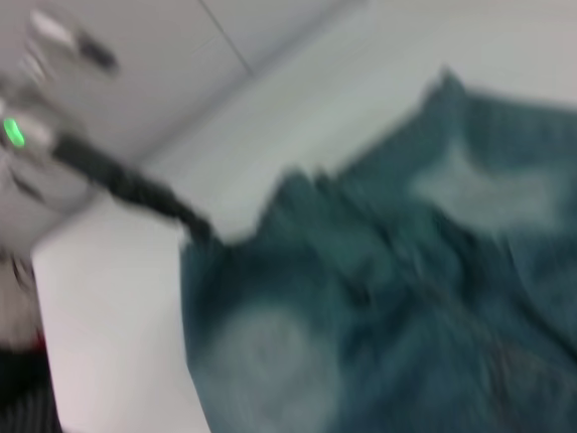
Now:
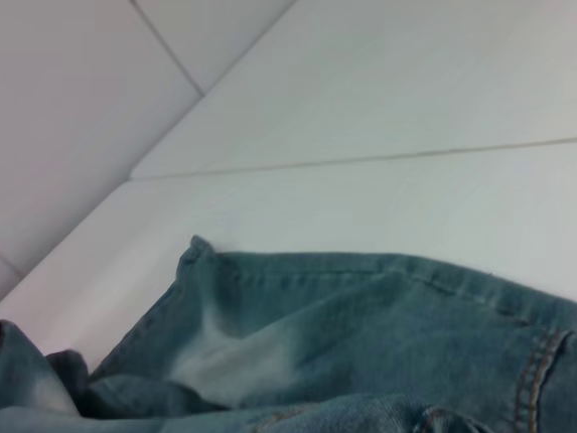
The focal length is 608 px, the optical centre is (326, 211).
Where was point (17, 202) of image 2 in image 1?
[259, 2]
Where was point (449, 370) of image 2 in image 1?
out of view
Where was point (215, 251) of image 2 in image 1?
[462, 86]
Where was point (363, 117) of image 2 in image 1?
out of view
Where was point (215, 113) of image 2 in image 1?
out of view
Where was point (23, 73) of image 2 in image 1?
out of view
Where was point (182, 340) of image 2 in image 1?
[423, 166]
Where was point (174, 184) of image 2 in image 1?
[412, 9]
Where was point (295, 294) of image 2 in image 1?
[557, 146]
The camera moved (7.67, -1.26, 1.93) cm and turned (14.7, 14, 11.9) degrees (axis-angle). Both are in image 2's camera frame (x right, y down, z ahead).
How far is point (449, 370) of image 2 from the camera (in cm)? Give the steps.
In image 1: out of view, so can't triangulate
Estimated depth: about 32.2 cm
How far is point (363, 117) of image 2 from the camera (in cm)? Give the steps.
In image 1: out of view, so can't triangulate
Estimated depth: about 62.4 cm
